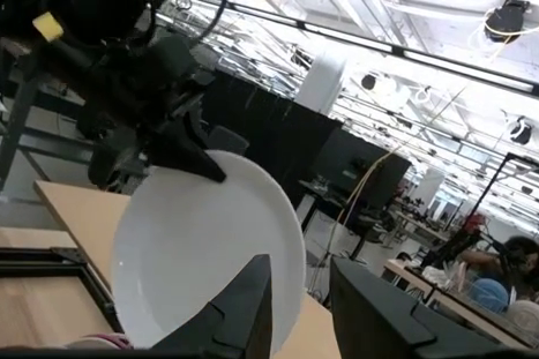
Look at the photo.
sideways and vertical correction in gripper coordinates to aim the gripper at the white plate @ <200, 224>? 8 cm to the left; 10 cm down.
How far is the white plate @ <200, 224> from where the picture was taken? Roughly 40 cm.
